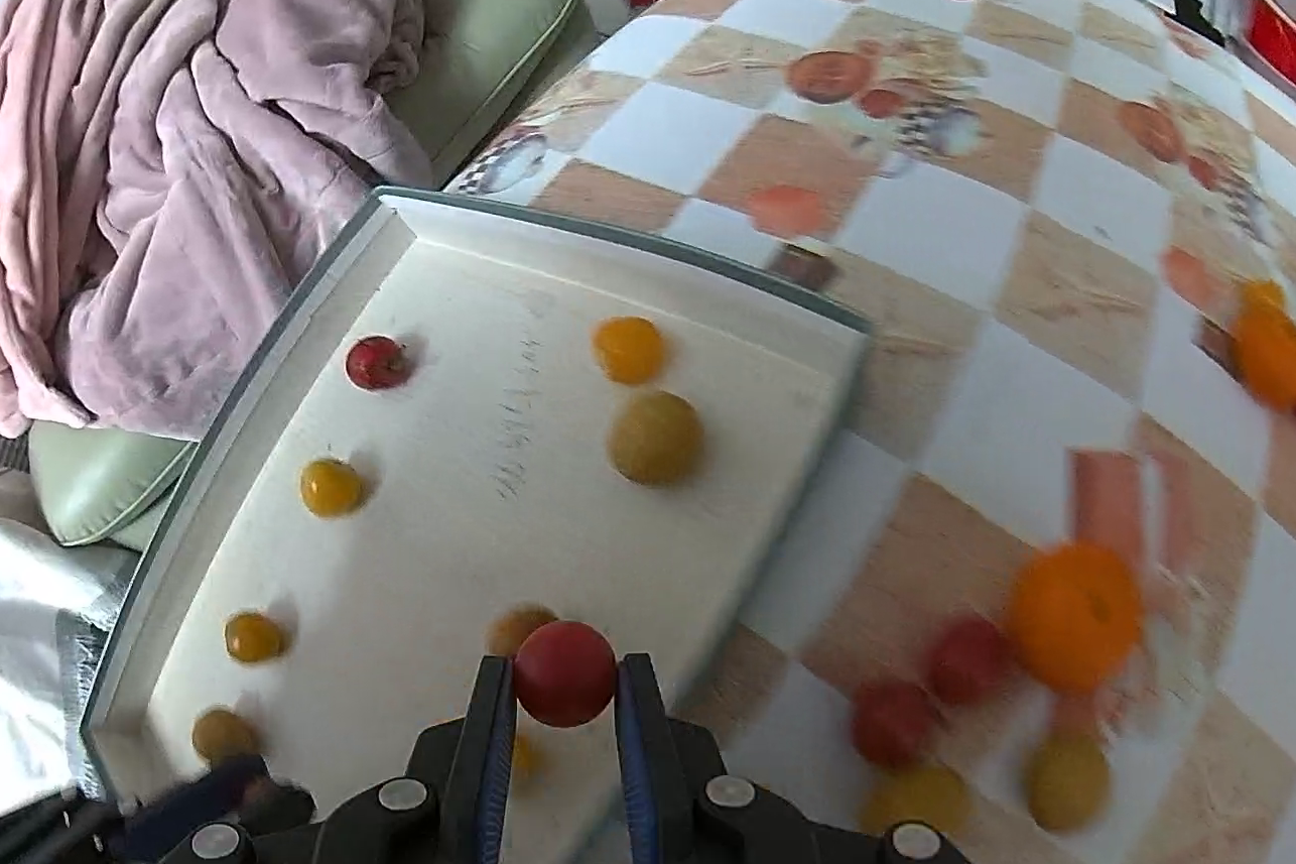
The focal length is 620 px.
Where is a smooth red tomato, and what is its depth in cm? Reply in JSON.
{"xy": [564, 659], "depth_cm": 11.1}
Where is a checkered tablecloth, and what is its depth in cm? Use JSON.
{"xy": [1031, 254], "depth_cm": 16.2}
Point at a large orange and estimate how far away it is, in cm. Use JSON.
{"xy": [1073, 629], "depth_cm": 10.7}
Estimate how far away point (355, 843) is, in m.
0.064
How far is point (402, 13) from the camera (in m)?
0.495
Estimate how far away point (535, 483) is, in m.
0.199
